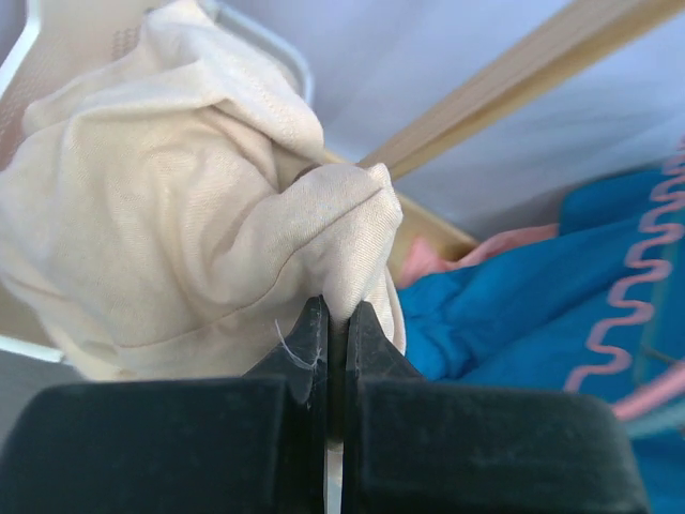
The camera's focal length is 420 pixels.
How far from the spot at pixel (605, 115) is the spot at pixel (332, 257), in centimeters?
54.8 cm
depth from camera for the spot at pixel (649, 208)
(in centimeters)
53.2 cm
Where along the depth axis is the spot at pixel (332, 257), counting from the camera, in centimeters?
12.4 cm
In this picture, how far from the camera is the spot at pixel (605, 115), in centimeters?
52.0 cm
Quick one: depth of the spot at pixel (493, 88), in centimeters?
27.8 cm
